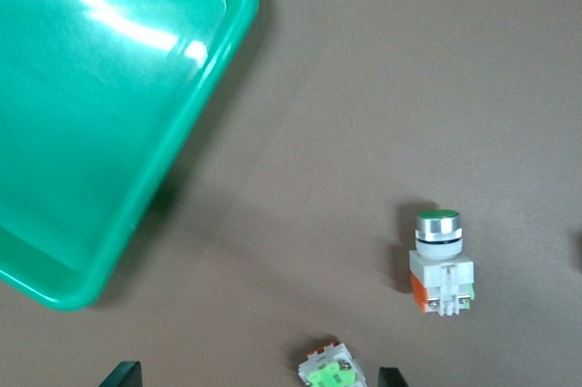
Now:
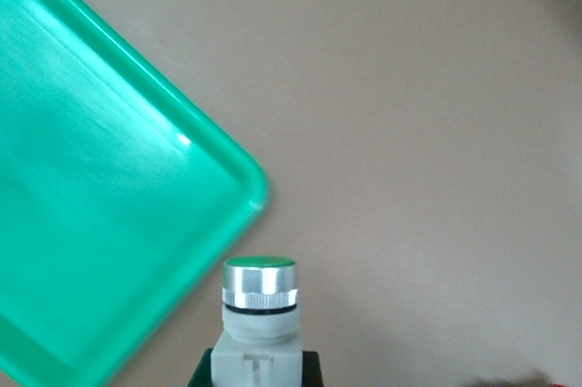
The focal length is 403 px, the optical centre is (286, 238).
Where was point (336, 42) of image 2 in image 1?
out of view
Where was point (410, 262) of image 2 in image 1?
[482, 67]
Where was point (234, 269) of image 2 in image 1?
moved
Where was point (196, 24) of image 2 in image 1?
out of view
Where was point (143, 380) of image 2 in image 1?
[163, 276]
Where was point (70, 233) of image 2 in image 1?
[41, 107]
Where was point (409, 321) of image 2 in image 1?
[490, 153]
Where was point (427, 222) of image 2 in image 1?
[501, 3]
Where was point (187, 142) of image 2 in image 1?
out of view
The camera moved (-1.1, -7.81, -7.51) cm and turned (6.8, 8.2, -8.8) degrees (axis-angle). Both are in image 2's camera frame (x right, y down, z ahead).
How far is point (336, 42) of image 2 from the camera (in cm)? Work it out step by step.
Same point in image 1: out of view, so can't triangulate
Depth ≈ 31.8 cm
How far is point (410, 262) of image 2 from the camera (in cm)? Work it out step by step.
Same point in image 1: (482, 67)
Lens distortion: small
With the camera's turn undone = (482, 67) rotated by (-6.8, -8.2, 8.8) degrees = (427, 153)
Shift in y = 153 - 262 = -109 px
Pixels from centre = 153 - 238 = -85 px
Depth = (focal length * move down - pixels from centre * move ahead) / shift = (403 * (-7.81) - (-85) * (-7.51)) / (-109) = (-3147.43 - 638.35) / (-109) = -3785.78 / (-109) = 34.7 cm
